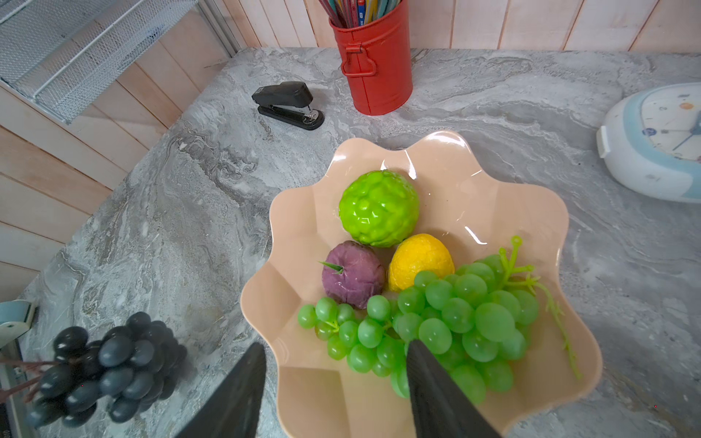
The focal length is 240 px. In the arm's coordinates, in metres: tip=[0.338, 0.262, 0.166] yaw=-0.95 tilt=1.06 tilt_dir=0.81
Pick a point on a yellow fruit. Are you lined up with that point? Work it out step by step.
Yellow fruit: at (422, 253)
Spot straight below the gripper: (379, 365)
Error right in the picture ≈ 0.043 m
Error up in the picture ≈ 0.071 m
Picture right, in the arm's axes = (cos(yaw), sin(yaw)) = (cos(-0.95), sin(-0.95)) = (0.582, -0.813)
Picture up, in the arm's axes = (-sin(yaw), cos(yaw)) = (0.813, 0.582)
Move = error right * picture right + error up * picture up = 0.043 * (0.582, -0.813) + 0.071 * (0.813, 0.582) = (0.083, 0.006) m
Goal = tip + move = (0.338, 0.262) + (0.083, 0.006) = (0.421, 0.268) m
Length of the move = sqrt(0.083^2 + 0.006^2) = 0.083 m
Lined up (within 0.02 m)? 0.083 >= 0.02, so no
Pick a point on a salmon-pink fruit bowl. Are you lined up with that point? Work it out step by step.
Salmon-pink fruit bowl: at (334, 402)
Spot straight below the gripper: (379, 365)
Error right in the picture ≈ -0.035 m
Error up in the picture ≈ -0.020 m
Picture right, in the arm's axes = (cos(yaw), sin(yaw)) = (cos(-0.95), sin(-0.95)) = (0.582, -0.813)
Picture up, in the arm's axes = (-sin(yaw), cos(yaw)) = (0.813, 0.582)
Move = error right * picture right + error up * picture up = -0.035 * (0.582, -0.813) + (-0.020) * (0.813, 0.582) = (-0.037, 0.017) m
Goal = tip + move = (0.338, 0.262) + (-0.037, 0.017) = (0.301, 0.279) m
Length of the move = sqrt((-0.037)^2 + 0.017^2) = 0.041 m
Lined up (within 0.02 m)? 0.041 >= 0.02, so no
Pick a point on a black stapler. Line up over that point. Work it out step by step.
Black stapler: at (283, 101)
Spot straight below the gripper: (379, 365)
Error right in the picture ≈ -0.114 m
Error up in the picture ≈ 0.341 m
Picture right, in the arm's axes = (cos(yaw), sin(yaw)) = (cos(-0.95), sin(-0.95)) = (0.582, -0.813)
Picture up, in the arm's axes = (-sin(yaw), cos(yaw)) = (0.813, 0.582)
Move = error right * picture right + error up * picture up = -0.114 * (0.582, -0.813) + 0.341 * (0.813, 0.582) = (0.211, 0.291) m
Goal = tip + move = (0.338, 0.262) + (0.211, 0.291) = (0.549, 0.553) m
Length of the move = sqrt(0.211^2 + 0.291^2) = 0.359 m
Lined up to begin with (within 0.02 m)? 0.359 >= 0.02, so no
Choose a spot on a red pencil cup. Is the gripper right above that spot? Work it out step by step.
Red pencil cup: at (373, 46)
Spot straight below the gripper: (379, 365)
Error right in the picture ≈ 0.036 m (as if seen from straight overhead; perspective puts the point's pixel left of the landing spot)
Error up in the picture ≈ 0.298 m
Picture right, in the arm's axes = (cos(yaw), sin(yaw)) = (cos(-0.95), sin(-0.95)) = (0.582, -0.813)
Picture up, in the arm's axes = (-sin(yaw), cos(yaw)) = (0.813, 0.582)
Move = error right * picture right + error up * picture up = 0.036 * (0.582, -0.813) + 0.298 * (0.813, 0.582) = (0.263, 0.144) m
Goal = tip + move = (0.338, 0.262) + (0.263, 0.144) = (0.601, 0.406) m
Length of the move = sqrt(0.263^2 + 0.144^2) = 0.300 m
Lined up (within 0.02 m)? 0.300 >= 0.02, so no
